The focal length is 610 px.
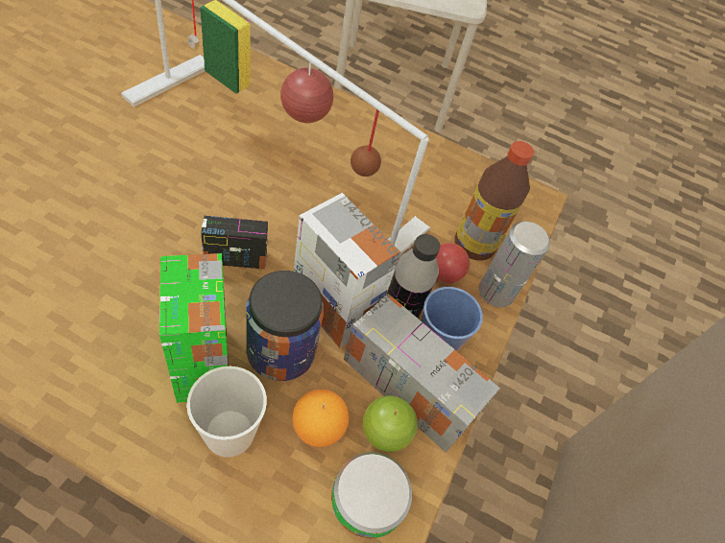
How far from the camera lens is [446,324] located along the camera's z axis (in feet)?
2.626

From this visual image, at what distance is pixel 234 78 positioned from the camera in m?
0.826

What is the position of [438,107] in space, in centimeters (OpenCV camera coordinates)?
(28.3, -61.0, 226.2)

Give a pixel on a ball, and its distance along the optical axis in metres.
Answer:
[365, 161], 0.763 metres

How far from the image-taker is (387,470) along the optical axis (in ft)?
2.167

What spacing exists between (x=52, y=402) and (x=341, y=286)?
13.81 inches

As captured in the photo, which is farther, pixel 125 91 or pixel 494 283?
pixel 125 91

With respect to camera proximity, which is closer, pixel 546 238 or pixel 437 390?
pixel 437 390

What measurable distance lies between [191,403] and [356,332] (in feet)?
0.648

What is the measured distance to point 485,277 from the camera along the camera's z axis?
32.79 inches

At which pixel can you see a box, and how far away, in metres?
[192,318], 0.582 metres

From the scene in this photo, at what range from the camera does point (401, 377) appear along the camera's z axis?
686mm

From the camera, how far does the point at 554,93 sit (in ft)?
7.947

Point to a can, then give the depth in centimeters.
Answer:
[371, 495], 64.3 centimeters

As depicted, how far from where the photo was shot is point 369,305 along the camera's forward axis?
0.732 meters

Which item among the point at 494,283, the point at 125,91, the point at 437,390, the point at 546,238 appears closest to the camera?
the point at 437,390

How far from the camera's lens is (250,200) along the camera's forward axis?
89.1 centimetres

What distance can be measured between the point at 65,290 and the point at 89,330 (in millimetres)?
69

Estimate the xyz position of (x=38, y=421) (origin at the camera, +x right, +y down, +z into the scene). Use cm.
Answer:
(-35.7, 16.6, 66.8)

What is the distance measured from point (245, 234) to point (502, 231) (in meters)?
0.352
